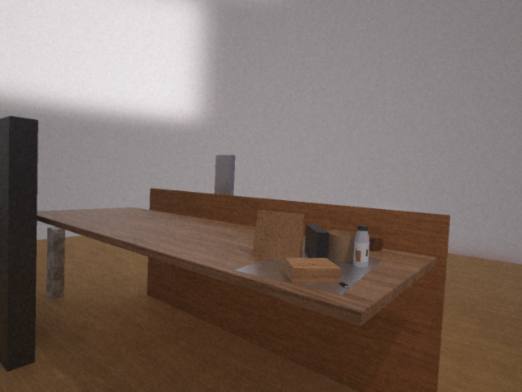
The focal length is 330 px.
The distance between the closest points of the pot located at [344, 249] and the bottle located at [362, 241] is 0.9 cm.
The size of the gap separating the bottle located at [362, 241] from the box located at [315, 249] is 8.7 cm.
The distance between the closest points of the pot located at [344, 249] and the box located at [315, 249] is 1.8 cm.
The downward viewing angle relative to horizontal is 3 degrees.
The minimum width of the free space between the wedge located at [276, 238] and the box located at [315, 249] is 3.1 cm.
